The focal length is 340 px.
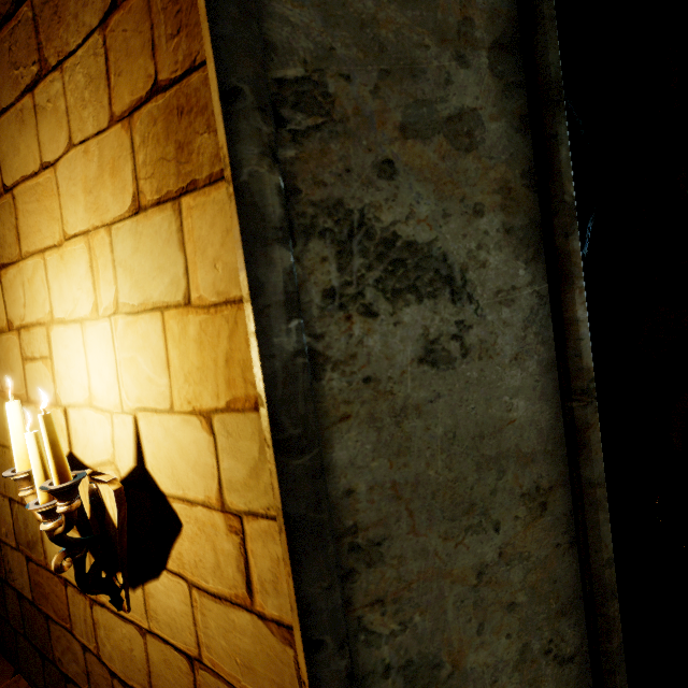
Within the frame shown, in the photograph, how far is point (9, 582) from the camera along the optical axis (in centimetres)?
229

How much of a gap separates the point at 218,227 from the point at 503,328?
83 centimetres

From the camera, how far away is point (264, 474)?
1.03 meters

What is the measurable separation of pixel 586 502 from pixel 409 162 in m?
0.90

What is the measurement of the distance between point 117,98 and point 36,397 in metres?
1.49

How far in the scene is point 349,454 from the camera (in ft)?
2.31

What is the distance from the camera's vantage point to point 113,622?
62.9 inches

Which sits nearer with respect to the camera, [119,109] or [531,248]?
[531,248]

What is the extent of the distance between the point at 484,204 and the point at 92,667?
275 centimetres

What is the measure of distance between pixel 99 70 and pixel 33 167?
626mm

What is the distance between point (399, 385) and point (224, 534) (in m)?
0.85

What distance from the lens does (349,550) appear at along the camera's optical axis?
27.8 inches

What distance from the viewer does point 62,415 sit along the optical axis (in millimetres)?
1625

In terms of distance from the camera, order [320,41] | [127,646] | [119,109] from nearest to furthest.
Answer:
[320,41] < [119,109] < [127,646]

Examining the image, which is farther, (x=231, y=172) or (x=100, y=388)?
(x=100, y=388)

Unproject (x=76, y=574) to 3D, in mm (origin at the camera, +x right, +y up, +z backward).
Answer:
(-1071, -924, -1379)

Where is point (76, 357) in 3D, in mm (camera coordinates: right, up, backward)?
(-1182, -59, -1522)

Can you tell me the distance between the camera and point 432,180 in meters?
0.75

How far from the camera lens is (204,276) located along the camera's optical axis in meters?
1.06

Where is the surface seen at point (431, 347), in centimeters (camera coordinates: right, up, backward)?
(19, -1, -75)

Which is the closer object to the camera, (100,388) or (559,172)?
(559,172)

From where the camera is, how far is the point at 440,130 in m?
0.75

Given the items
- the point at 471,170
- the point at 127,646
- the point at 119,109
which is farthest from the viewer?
the point at 127,646
